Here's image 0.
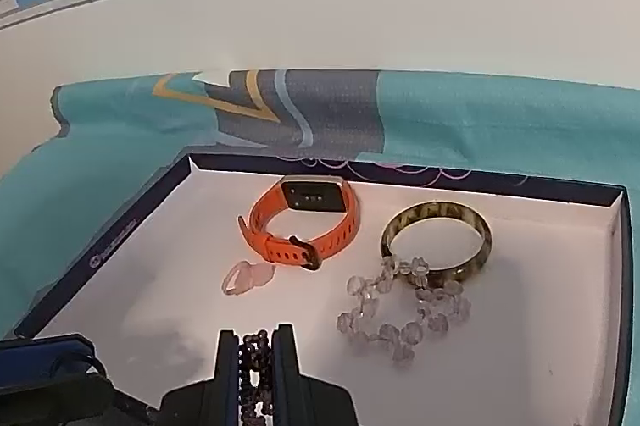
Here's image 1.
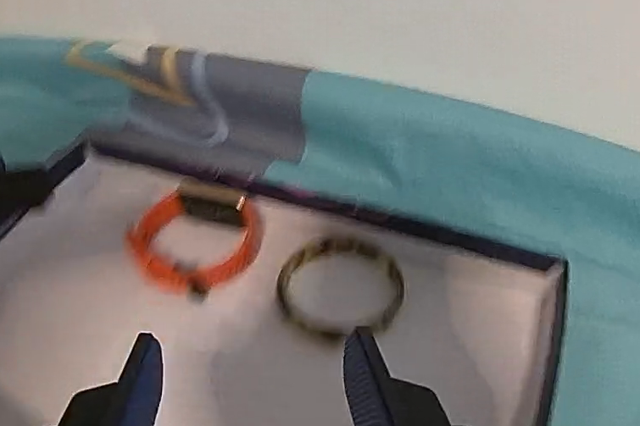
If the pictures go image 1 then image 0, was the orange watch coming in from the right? No.
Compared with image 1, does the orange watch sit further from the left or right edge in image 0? Left.
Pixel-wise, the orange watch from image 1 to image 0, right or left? Right.
